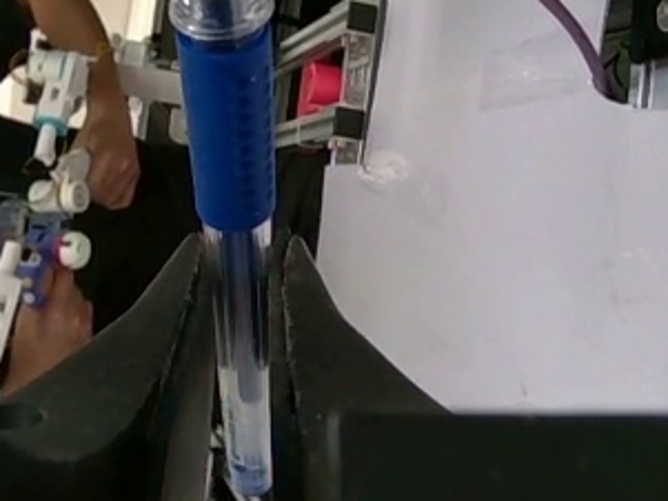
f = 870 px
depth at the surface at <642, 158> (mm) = 451
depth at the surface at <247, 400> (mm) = 139
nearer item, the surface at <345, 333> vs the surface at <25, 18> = surface at <345, 333>
